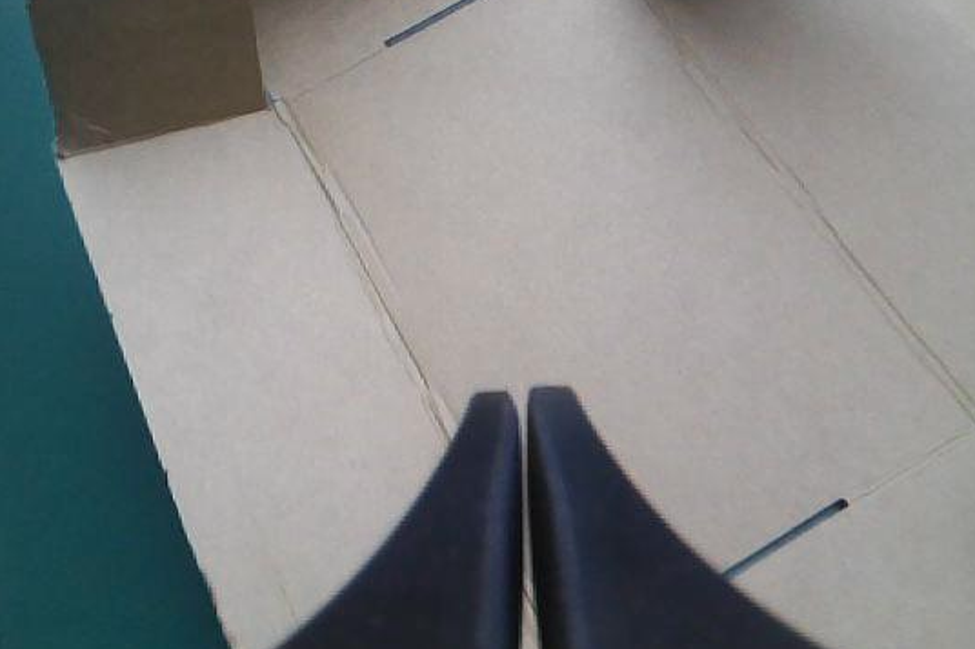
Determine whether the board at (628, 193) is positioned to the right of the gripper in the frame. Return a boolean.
true
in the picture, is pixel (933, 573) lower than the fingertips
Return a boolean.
True.
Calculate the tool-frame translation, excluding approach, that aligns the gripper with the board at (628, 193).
It's 5.5 cm to the right and 6.2 cm down in the gripper's frame.
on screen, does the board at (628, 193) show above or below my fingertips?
In the photo, the board at (628, 193) is above the fingertips.
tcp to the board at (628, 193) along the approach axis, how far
That'd be 28.8 cm.
